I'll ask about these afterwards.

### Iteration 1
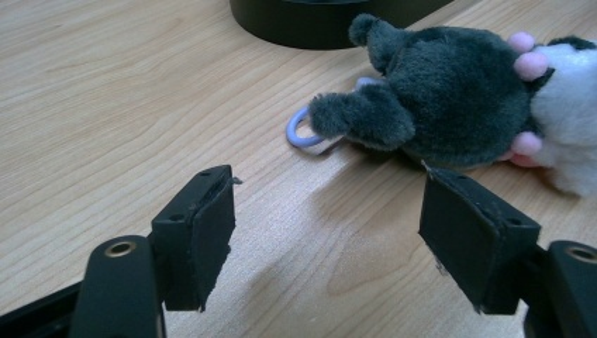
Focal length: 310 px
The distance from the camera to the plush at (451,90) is 113 mm.
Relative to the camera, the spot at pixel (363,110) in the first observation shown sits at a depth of 116 mm.
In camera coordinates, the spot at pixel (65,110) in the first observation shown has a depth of 178 mm.

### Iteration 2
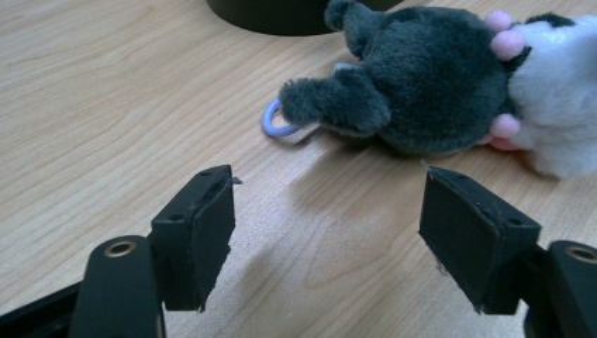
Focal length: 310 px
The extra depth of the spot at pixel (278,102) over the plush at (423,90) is 50 mm.
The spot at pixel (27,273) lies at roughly 115 mm from the camera.
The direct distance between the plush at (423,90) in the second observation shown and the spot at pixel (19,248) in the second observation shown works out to 168 mm.
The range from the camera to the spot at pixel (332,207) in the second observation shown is 129 mm.
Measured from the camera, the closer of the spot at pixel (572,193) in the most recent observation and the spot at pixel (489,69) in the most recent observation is the spot at pixel (489,69) in the most recent observation.
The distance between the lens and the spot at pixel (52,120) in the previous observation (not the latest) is 173 mm.
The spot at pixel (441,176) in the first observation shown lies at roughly 88 mm from the camera.
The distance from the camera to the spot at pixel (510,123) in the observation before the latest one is 115 mm.
